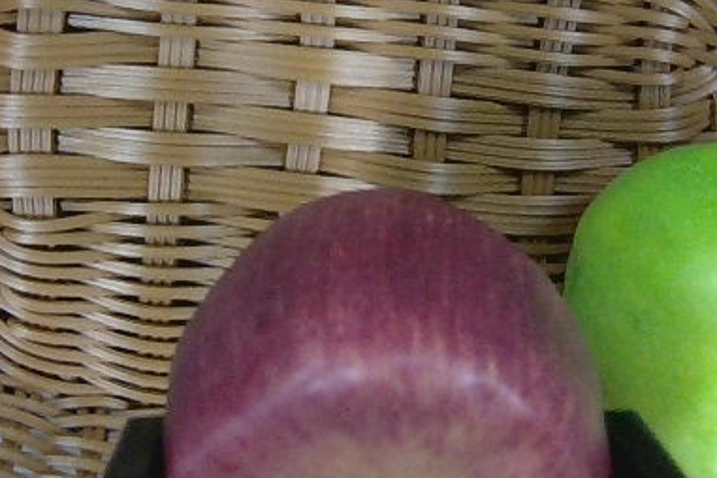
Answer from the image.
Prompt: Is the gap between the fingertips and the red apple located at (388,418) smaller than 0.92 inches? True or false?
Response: False

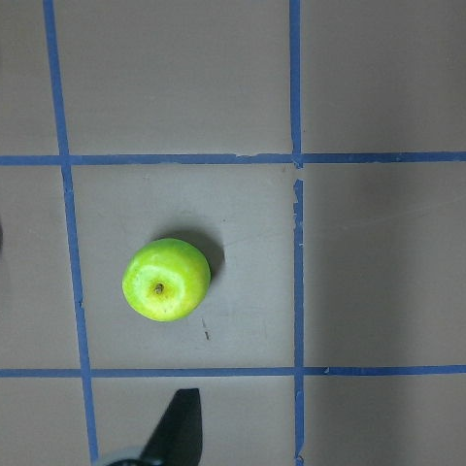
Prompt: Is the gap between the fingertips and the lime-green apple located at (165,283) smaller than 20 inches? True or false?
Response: True

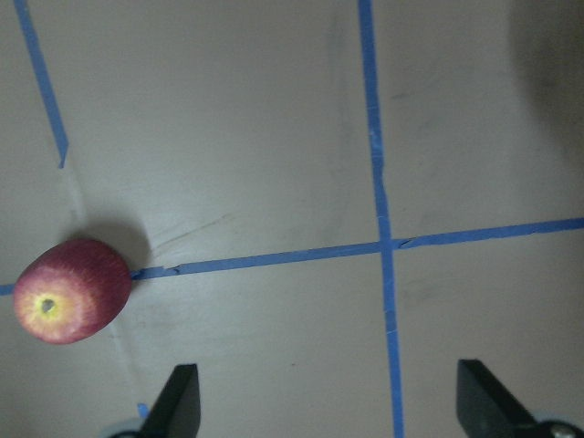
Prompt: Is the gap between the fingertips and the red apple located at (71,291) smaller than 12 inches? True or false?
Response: True

